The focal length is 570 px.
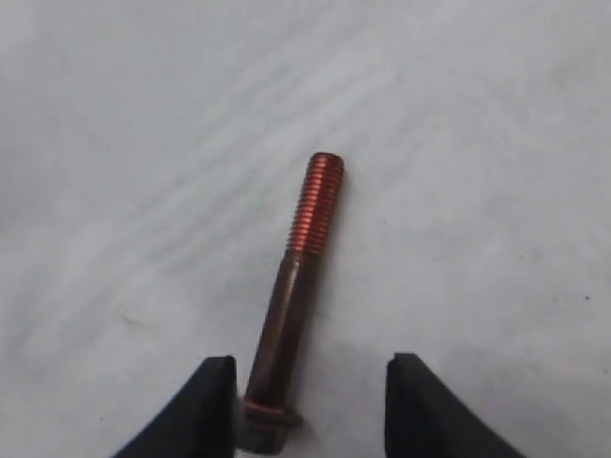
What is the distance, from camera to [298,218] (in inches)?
5.92

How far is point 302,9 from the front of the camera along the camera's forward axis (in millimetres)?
168

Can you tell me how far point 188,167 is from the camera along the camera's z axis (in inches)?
6.70

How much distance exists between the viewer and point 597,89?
14.0 cm

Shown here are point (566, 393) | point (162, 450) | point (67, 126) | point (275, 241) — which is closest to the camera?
point (162, 450)

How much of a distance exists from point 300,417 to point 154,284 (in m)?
0.058

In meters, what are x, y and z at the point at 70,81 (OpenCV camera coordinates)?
(-0.078, -0.049, 0.189)

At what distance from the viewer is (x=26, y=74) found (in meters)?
0.195

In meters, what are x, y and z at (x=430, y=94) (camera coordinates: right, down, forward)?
(0.034, -0.036, 0.152)

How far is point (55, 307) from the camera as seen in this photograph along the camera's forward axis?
175 millimetres

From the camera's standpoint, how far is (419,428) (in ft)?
0.277

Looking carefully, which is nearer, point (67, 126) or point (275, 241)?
point (275, 241)

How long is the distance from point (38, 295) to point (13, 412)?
0.116 ft

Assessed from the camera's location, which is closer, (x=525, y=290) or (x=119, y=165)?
(x=525, y=290)

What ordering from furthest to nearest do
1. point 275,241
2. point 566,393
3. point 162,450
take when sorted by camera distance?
1. point 275,241
2. point 566,393
3. point 162,450

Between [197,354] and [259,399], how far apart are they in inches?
1.05

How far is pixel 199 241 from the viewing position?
165 mm

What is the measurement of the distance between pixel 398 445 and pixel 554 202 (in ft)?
0.257

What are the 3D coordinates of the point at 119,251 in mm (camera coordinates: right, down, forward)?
(-56, 7, 172)

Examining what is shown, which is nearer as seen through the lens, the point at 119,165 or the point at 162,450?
the point at 162,450

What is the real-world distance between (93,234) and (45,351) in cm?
3.8

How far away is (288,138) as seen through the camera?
0.532 ft

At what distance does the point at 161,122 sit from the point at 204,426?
0.115 metres
